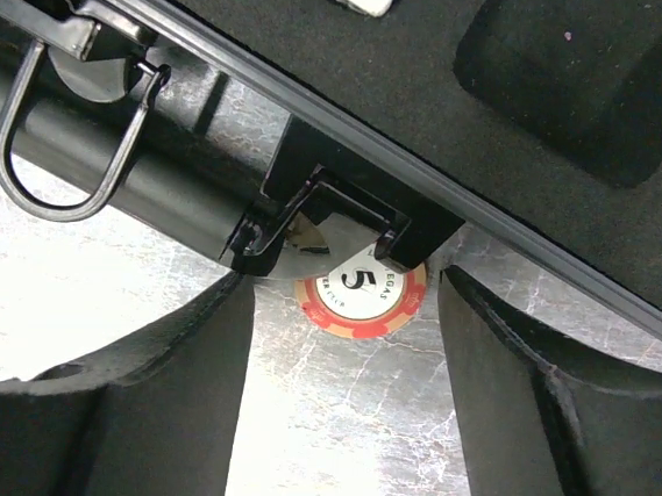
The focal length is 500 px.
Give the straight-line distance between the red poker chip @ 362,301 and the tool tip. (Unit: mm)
I'd put it at 10 mm.
